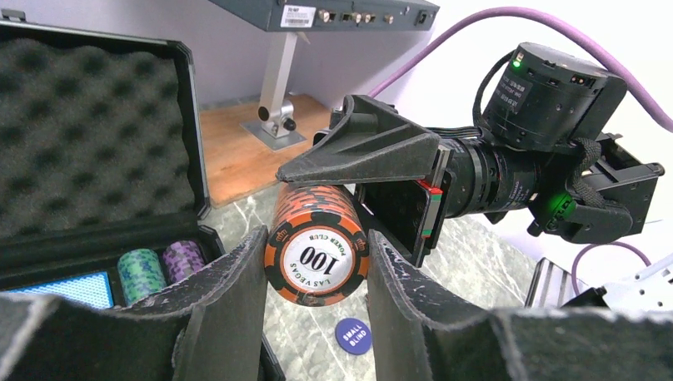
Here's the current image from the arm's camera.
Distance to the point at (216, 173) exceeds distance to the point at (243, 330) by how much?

Just about 47.5 cm.

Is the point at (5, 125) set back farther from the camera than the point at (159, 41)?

no

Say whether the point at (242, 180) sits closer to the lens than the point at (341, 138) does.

no

